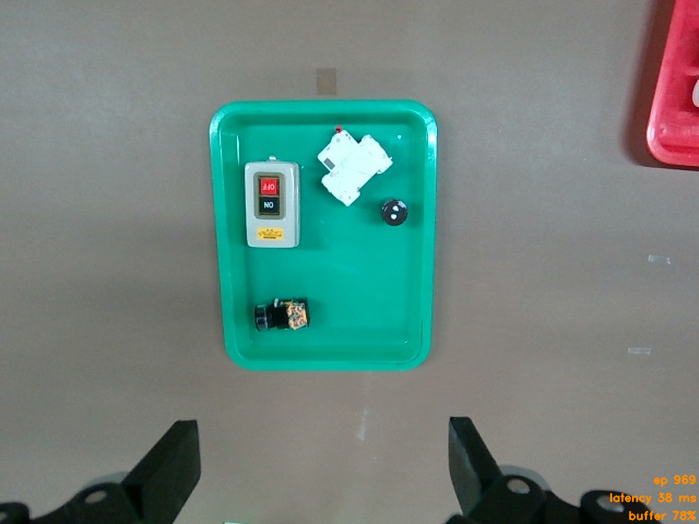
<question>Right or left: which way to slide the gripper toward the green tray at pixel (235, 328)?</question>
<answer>left</answer>
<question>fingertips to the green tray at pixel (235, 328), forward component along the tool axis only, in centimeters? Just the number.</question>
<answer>36.6</answer>
